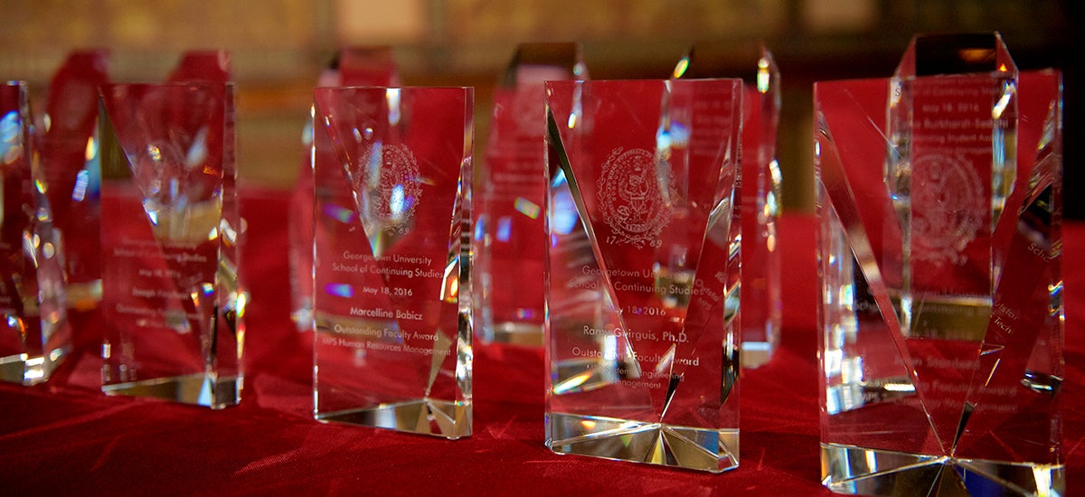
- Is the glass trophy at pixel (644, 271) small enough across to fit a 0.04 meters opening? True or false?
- false
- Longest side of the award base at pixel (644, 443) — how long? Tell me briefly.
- Around 0.078 meters long.
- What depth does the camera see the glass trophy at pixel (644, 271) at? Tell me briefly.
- Close to 0.589 meters.
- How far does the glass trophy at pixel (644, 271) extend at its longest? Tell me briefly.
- I'd put the glass trophy at pixel (644, 271) at 0.154 meters.
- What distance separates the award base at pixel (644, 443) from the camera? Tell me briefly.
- Close to 0.592 meters.
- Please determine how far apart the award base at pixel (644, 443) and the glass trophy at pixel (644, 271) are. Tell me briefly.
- That's roughly 0.070 meters.
